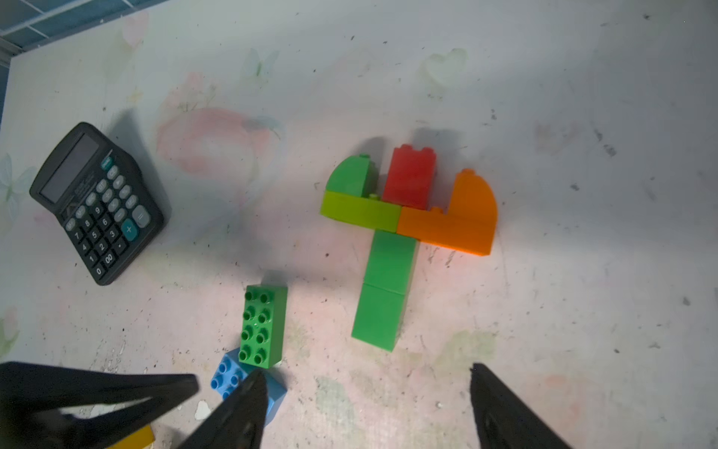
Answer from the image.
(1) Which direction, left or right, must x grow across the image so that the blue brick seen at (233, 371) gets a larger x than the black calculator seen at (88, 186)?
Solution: Right
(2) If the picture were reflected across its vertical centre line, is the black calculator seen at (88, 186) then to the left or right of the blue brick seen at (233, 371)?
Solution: Right
